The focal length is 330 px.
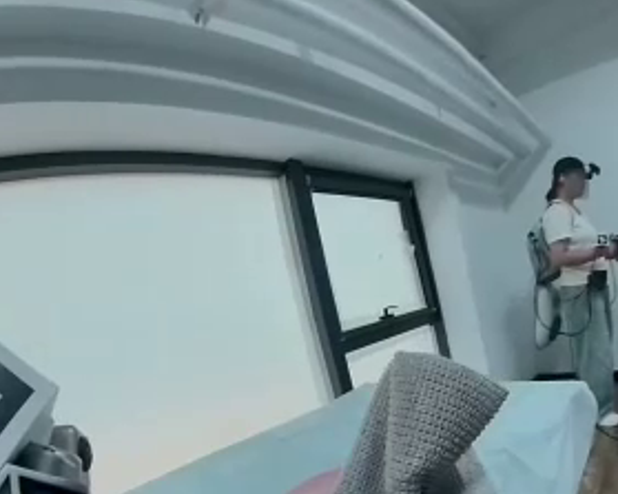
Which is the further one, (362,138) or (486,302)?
(486,302)

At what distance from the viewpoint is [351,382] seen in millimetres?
1458

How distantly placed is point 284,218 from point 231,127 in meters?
0.51

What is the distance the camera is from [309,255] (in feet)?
5.17

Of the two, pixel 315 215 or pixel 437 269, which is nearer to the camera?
pixel 315 215

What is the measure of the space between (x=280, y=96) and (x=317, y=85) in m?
0.22

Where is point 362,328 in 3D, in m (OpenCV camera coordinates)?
(0.262, 0.413, 1.653)

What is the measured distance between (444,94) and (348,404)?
1.55 m

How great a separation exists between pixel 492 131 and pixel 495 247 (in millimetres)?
812

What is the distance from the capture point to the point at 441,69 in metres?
1.44

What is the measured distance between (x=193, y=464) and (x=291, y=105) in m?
1.32

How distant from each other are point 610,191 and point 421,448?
269.9cm

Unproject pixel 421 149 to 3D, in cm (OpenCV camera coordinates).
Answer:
(63.1, -59.3, 190.9)

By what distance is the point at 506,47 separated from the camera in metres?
2.46

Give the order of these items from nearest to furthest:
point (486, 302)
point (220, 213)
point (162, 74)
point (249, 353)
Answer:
1. point (162, 74)
2. point (249, 353)
3. point (220, 213)
4. point (486, 302)

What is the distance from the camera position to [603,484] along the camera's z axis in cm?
82.3

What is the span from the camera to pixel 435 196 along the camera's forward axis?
80.80 inches

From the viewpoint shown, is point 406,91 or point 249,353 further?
point 406,91

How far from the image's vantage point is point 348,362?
155.9 cm

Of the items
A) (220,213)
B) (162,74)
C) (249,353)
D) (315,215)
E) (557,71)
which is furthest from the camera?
(557,71)

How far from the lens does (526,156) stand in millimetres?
2334

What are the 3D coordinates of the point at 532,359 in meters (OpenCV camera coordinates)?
(1.760, 0.843, 2.134)

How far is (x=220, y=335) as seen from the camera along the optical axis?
132.3 centimetres
